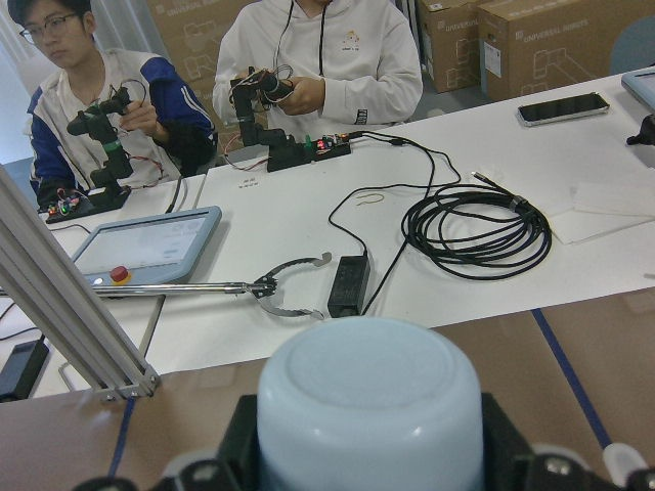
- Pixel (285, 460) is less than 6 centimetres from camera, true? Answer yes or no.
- no
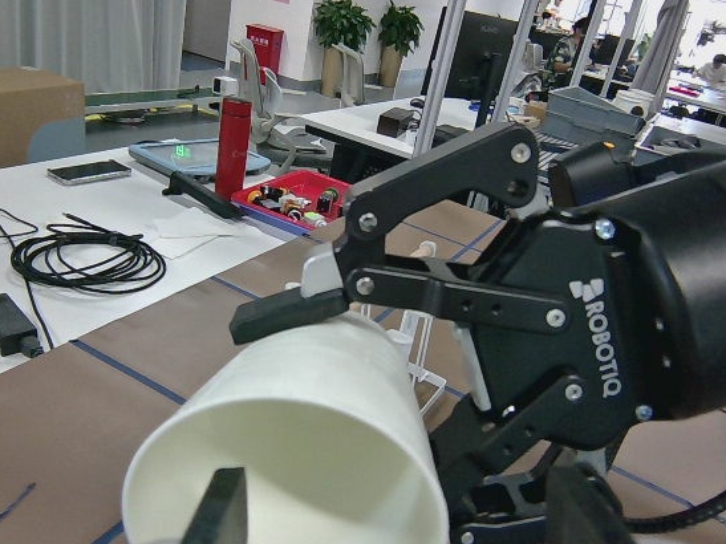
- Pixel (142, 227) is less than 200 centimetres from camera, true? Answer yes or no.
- yes
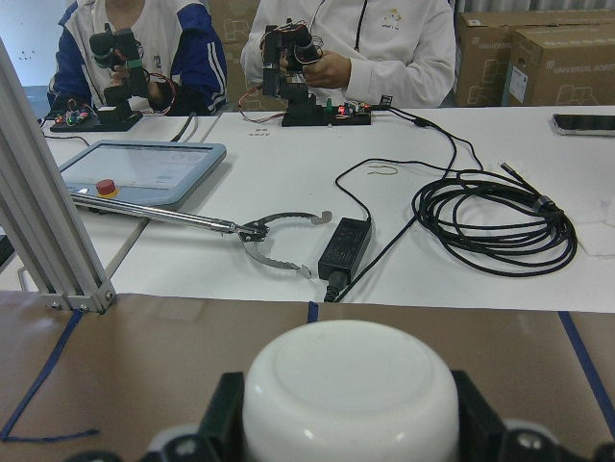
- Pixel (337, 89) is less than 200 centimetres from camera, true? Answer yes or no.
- yes
